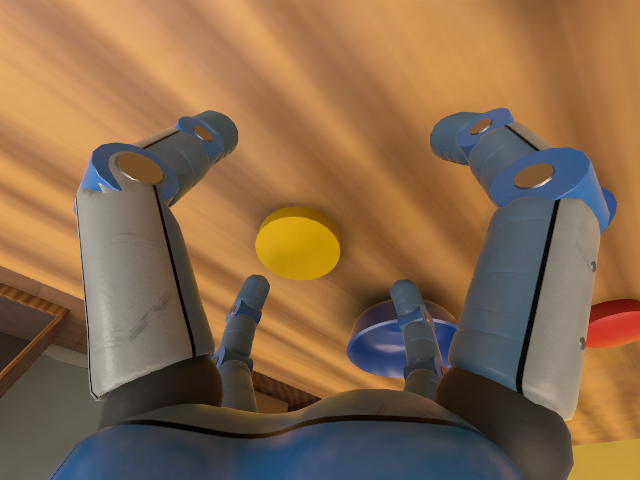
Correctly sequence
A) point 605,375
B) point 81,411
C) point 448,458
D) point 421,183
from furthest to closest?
point 81,411
point 605,375
point 421,183
point 448,458

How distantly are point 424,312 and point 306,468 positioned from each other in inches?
5.57

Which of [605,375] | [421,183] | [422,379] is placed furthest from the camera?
[605,375]

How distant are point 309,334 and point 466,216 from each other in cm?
20.8

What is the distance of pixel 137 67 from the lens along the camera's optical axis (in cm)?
12.8

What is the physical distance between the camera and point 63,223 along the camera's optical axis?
0.198m

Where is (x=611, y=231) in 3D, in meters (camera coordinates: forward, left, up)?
(0.179, -0.213, 0.006)

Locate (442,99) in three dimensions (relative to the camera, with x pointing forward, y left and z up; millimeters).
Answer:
(131, -66, 75)

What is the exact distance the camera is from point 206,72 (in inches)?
5.05

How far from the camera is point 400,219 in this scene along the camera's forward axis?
181 mm

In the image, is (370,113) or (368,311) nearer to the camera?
(370,113)

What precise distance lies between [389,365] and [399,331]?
0.038 metres

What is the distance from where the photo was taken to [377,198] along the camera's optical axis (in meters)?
0.171

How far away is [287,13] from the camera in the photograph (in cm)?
11.2

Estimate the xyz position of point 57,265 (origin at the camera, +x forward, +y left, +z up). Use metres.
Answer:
(0.231, 0.249, -0.024)

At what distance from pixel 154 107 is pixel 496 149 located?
0.169 metres

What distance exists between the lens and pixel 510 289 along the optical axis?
4.5cm

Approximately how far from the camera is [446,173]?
0.157 metres

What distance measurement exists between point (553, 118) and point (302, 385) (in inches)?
16.53

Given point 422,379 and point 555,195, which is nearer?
point 555,195

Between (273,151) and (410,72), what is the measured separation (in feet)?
0.281

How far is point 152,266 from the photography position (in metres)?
0.048
